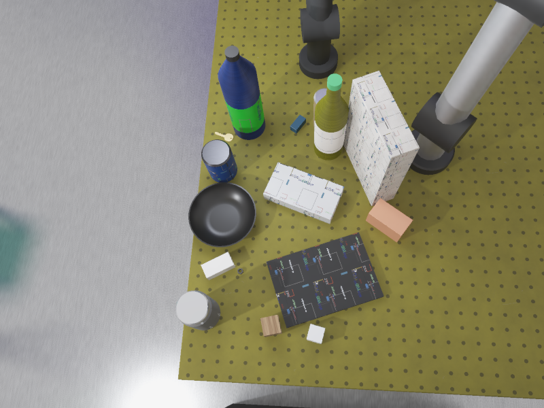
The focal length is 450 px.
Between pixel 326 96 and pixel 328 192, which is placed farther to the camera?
pixel 328 192

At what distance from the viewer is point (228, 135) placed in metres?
1.226

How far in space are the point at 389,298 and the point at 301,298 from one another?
0.205 m

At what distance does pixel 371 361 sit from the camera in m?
1.011

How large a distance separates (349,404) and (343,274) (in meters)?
1.019

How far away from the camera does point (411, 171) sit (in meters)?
1.156

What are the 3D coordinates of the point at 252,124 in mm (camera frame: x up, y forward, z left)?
(203, 1147, 49)

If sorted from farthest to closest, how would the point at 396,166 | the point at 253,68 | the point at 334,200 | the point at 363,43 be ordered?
the point at 363,43 → the point at 334,200 → the point at 253,68 → the point at 396,166

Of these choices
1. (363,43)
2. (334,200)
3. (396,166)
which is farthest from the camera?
(363,43)

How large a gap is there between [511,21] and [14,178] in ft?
7.601

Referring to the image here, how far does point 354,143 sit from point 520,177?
1.424 feet

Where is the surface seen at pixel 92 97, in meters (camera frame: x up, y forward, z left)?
(0.575, 2.434, 0.967)

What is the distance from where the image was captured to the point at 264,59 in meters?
1.305

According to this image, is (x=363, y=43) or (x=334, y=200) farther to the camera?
(x=363, y=43)

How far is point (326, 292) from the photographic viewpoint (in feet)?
3.467

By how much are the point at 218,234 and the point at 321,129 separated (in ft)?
1.195

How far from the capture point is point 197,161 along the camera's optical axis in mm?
2259

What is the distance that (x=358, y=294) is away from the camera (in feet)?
3.444

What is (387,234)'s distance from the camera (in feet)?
3.594

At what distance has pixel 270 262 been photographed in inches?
42.91

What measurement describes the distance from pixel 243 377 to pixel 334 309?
257 mm

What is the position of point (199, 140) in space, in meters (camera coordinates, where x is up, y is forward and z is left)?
(0.324, 2.298, 0.369)
